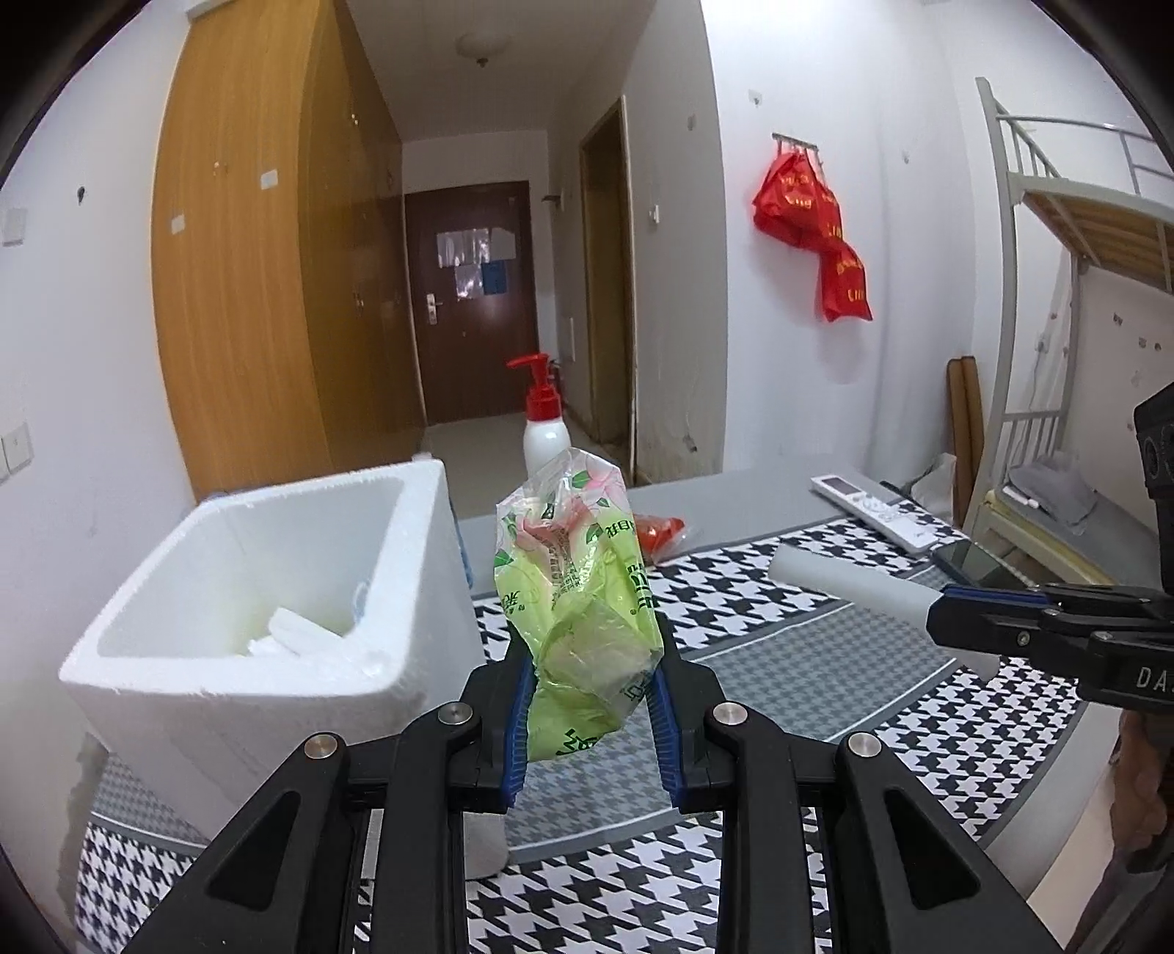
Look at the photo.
Checking the green plastic tissue pack located at <569, 564> against the wooden wardrobe located at <279, 273>, the one with less depth is the green plastic tissue pack.
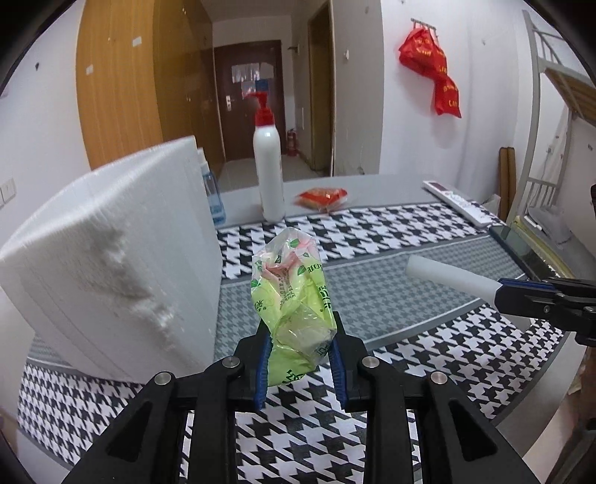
Checking the white foam box located at <112, 271> against the green plastic packet located at <288, 288>, the one with less depth is the white foam box.
